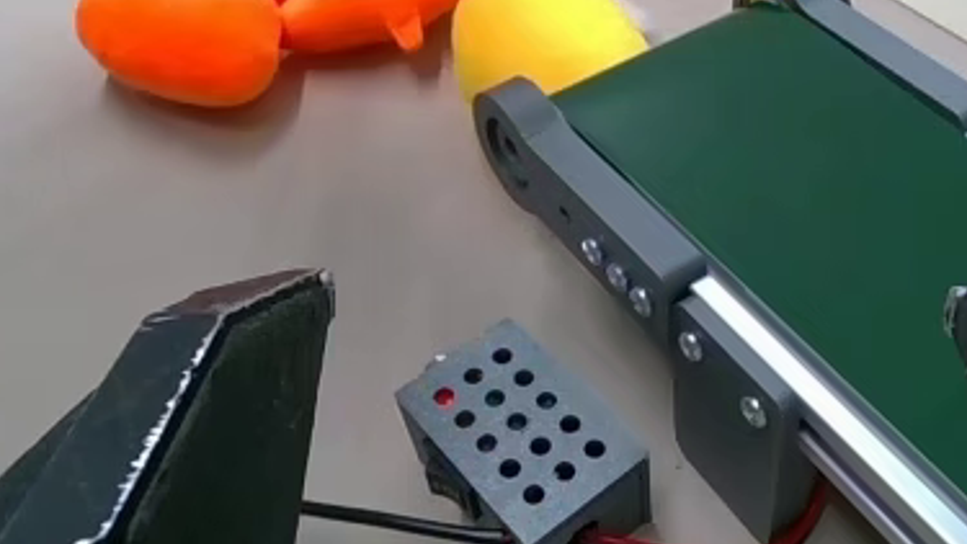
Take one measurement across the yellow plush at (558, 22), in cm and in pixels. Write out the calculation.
Real size ≈ 6.5 cm
Opposite edges: (452, 54), (622, 3)
Apparent size = √((622 - 452)² + (54 - 3)²) = 177 px
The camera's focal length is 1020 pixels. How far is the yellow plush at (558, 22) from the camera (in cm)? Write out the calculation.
Distance = focal length × real size / apparent size = 1020 × 6.5 / 177 = 37.5 cm
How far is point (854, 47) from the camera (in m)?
0.295
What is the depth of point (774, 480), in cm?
24.0
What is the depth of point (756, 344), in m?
0.229
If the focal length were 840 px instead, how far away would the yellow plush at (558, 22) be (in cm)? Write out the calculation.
Distance = focal length × real size / apparent size = 840 × 6.5 / 177 = 30.8 cm
